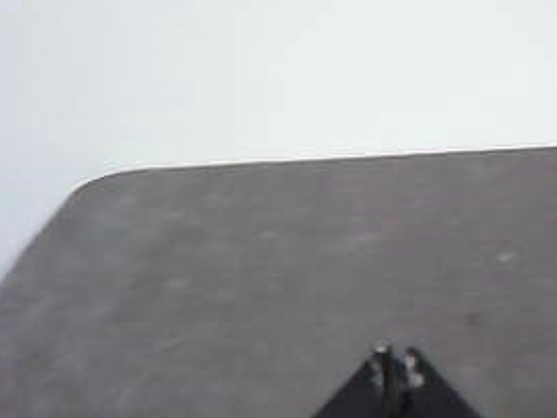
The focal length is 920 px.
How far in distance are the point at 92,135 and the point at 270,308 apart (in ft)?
0.981

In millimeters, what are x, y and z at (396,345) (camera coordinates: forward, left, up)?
(566, -72, -84)

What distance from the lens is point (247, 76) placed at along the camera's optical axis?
801mm

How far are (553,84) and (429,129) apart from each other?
0.376 ft

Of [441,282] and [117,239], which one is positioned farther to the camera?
[117,239]

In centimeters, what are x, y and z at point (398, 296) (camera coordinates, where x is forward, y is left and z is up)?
(61.7, -8.0, -5.9)

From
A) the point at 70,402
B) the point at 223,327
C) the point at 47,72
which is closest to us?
the point at 70,402

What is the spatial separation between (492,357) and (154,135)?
0.407 m

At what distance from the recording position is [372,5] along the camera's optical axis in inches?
29.96

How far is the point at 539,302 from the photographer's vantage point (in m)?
0.586

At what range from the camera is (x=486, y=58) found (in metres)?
0.771

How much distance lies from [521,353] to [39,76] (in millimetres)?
487

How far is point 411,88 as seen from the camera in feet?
2.592

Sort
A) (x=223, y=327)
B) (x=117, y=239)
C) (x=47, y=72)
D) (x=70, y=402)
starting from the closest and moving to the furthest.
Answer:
(x=70, y=402) → (x=223, y=327) → (x=117, y=239) → (x=47, y=72)

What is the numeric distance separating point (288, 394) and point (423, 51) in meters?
0.358

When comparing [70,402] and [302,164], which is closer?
[70,402]

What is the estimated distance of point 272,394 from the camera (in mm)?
539

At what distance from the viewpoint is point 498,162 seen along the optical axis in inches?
31.21

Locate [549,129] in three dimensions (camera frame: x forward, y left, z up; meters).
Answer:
(0.794, -0.238, 0.070)

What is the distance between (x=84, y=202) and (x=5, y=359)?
231mm

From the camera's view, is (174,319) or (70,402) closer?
(70,402)

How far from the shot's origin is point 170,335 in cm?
61.0

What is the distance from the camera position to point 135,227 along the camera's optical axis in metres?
0.764
